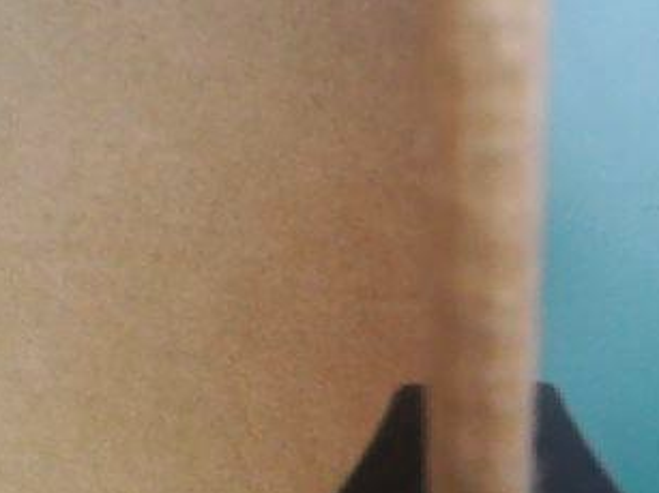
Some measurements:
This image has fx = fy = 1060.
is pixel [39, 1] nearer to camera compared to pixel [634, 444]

yes

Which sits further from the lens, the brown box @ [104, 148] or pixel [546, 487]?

the brown box @ [104, 148]

